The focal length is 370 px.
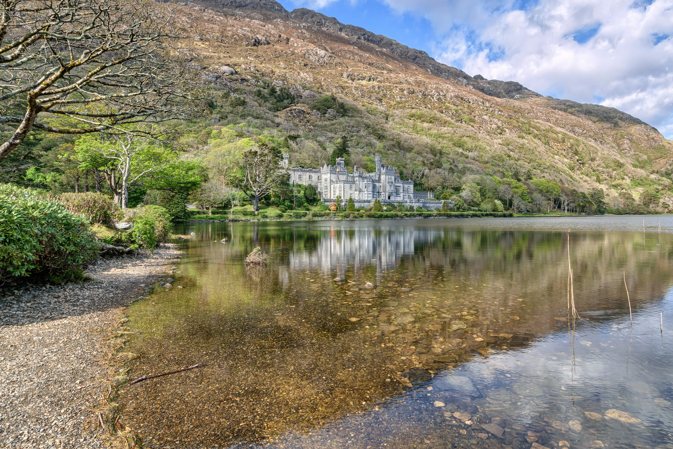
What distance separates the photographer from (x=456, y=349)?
21.8 feet

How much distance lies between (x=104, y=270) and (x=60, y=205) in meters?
3.25

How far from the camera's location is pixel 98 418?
4493mm

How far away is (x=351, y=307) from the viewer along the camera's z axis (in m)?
9.40

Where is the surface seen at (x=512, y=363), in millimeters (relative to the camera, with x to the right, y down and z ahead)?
(2968, 2304, 6029)

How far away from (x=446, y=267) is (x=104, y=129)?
13334 millimetres

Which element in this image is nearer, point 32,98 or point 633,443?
point 633,443

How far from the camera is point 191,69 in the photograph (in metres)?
15.1

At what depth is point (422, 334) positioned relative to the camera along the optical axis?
7.43 m

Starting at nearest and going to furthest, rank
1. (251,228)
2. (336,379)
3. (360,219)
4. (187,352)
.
(336,379) < (187,352) < (251,228) < (360,219)

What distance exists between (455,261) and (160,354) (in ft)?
45.1

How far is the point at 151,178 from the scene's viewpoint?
37.2 m

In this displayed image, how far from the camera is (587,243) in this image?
2511 centimetres

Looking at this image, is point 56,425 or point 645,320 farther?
point 645,320

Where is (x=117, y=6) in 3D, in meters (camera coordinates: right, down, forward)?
(-6.31, -6.39, 11.06)

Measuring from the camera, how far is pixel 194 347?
677 centimetres

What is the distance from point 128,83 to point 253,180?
4907 cm

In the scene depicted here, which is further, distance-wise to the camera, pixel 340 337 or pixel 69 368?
pixel 340 337

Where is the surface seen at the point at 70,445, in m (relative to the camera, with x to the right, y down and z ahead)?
(-2.51, 2.10, 3.95)

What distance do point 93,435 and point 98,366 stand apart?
6.63 ft

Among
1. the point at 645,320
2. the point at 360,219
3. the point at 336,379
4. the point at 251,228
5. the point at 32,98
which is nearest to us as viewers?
the point at 336,379

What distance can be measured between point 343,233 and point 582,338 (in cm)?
2656

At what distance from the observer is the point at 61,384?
5.25m
